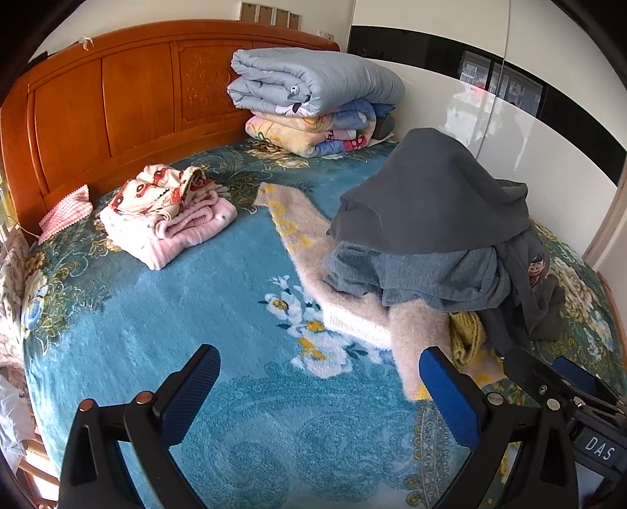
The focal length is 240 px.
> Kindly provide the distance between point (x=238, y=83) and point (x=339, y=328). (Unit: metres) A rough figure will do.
Best guess: 1.04 m.
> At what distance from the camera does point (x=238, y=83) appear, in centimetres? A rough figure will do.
Estimated at 75 cm.
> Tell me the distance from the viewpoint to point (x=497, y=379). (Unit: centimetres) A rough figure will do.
About 28 cm.
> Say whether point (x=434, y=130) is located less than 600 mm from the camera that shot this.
yes
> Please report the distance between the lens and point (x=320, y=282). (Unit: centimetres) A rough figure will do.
Approximately 38 cm.
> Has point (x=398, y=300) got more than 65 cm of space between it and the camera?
no
